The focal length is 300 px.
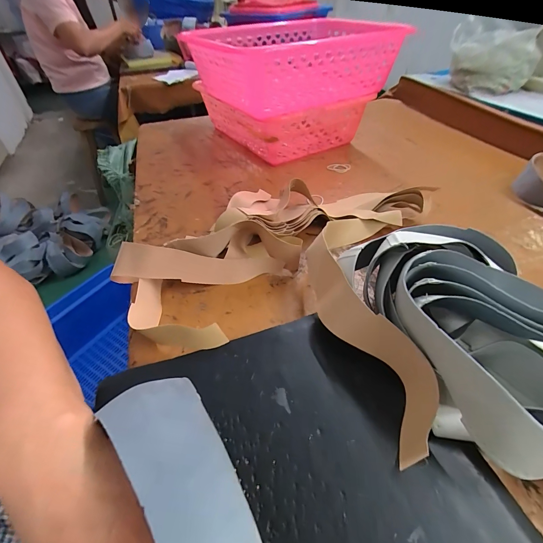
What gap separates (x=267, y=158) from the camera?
2.280 feet

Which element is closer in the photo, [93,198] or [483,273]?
[483,273]

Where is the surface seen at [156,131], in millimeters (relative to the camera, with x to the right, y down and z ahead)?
(-334, -406, 859)

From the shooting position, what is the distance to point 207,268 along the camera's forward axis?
410mm

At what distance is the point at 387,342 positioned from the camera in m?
0.28

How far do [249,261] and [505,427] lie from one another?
1.048 ft

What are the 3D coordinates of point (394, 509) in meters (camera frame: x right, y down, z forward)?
(0.094, 0.181, 0.225)

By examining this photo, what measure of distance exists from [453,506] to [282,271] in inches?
11.90

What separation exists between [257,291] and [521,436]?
300 mm

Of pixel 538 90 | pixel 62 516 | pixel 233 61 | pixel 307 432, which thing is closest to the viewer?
pixel 62 516

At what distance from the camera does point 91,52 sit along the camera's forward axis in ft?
4.30

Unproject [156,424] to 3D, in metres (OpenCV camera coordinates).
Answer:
(-0.076, 0.101, 0.195)

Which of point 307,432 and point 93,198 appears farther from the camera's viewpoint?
point 93,198

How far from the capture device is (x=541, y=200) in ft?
1.82

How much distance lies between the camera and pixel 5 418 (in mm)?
206

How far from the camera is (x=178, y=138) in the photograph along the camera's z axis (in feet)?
2.69

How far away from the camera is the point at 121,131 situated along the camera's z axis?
4.077 feet

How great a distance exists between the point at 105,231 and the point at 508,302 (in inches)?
67.59

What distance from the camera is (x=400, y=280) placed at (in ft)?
0.99

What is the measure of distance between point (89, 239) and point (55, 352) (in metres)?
1.41

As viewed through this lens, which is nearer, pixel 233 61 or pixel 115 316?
pixel 233 61

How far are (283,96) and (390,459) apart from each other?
0.63 metres

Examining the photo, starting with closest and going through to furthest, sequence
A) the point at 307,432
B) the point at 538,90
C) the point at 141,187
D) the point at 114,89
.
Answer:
1. the point at 307,432
2. the point at 141,187
3. the point at 538,90
4. the point at 114,89
